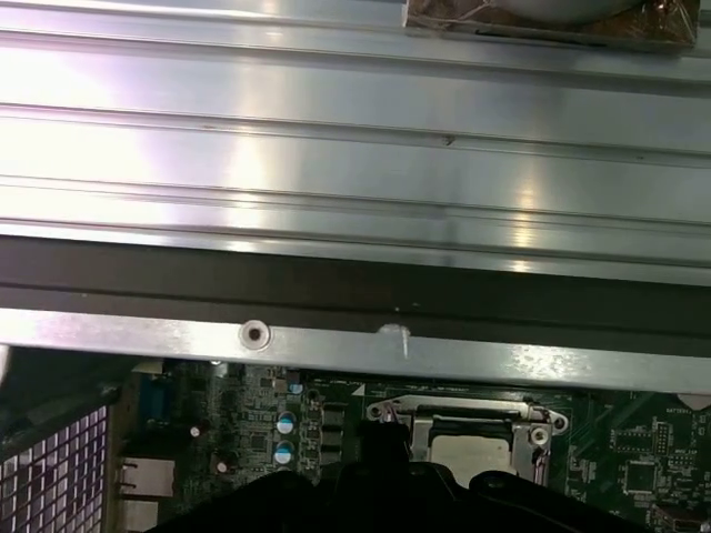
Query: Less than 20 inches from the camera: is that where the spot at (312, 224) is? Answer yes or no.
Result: yes
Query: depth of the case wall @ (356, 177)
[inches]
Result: 10.0 inches
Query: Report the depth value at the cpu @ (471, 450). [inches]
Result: 8.6 inches
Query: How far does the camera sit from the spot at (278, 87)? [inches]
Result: 9.8 inches
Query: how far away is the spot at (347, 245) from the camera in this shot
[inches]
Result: 10.1 inches
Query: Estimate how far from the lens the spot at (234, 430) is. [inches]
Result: 8.9 inches
